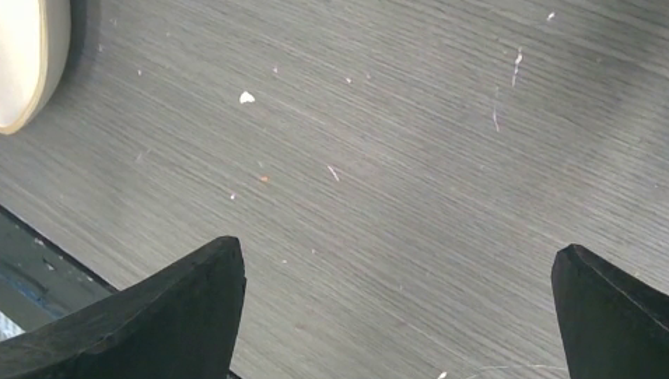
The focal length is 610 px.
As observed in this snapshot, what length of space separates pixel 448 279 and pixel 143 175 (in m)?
0.217

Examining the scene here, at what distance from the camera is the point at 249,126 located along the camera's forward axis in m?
0.347

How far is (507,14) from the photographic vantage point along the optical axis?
24.7 centimetres

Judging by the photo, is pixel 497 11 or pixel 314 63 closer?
pixel 497 11

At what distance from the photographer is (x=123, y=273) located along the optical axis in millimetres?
458

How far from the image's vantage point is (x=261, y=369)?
408 millimetres

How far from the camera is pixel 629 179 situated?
0.239 m

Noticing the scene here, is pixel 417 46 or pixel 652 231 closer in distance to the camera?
pixel 652 231

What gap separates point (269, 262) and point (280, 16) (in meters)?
0.145

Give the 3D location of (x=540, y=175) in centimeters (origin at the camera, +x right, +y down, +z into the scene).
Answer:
(9.2, -0.6, 26.0)

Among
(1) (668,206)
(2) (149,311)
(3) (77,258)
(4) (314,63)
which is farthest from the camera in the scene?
(3) (77,258)

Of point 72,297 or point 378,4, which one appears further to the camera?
point 72,297

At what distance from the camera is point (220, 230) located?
1.267 ft

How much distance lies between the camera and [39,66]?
0.377 metres

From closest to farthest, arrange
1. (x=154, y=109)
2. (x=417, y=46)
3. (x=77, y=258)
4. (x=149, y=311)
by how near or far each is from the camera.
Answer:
(x=149, y=311) < (x=417, y=46) < (x=154, y=109) < (x=77, y=258)

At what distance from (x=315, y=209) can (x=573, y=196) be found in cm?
14.2

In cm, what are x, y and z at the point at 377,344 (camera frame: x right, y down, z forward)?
(2.5, 8.8, 34.5)

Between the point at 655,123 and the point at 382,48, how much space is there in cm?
12.6

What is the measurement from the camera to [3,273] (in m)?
0.548

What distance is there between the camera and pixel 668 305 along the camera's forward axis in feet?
0.311

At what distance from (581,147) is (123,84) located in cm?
28.1

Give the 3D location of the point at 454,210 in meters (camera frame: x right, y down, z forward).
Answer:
(0.059, 0.010, 0.290)

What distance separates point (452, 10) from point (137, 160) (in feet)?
0.786
